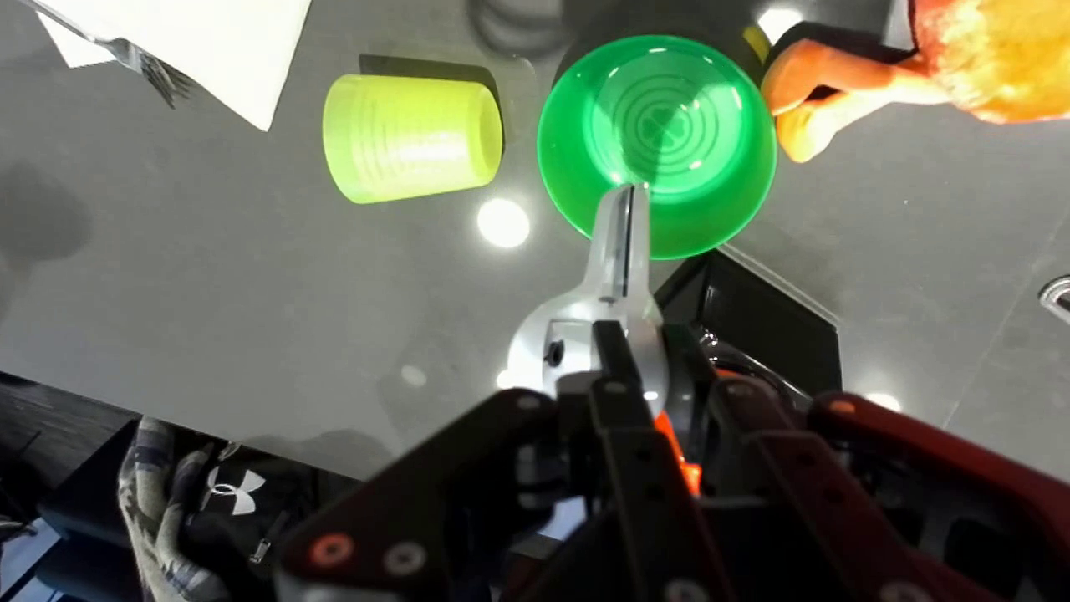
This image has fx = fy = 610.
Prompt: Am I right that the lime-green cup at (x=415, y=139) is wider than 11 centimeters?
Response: no

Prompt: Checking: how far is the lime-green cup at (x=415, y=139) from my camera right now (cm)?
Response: about 33.1 centimeters

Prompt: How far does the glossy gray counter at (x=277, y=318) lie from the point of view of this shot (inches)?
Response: about 22.8 inches

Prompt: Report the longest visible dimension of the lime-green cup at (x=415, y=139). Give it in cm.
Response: about 9.9 centimeters

